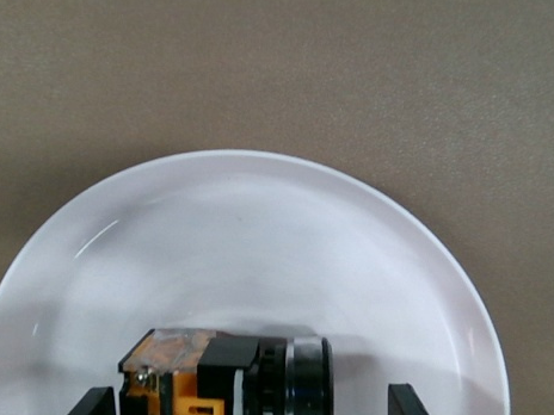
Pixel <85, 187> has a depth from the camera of 17.2 cm.
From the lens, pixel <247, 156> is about 15.0 cm away.
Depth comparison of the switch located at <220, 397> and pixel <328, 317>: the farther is pixel <328, 317>.
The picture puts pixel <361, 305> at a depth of 16.1 cm.
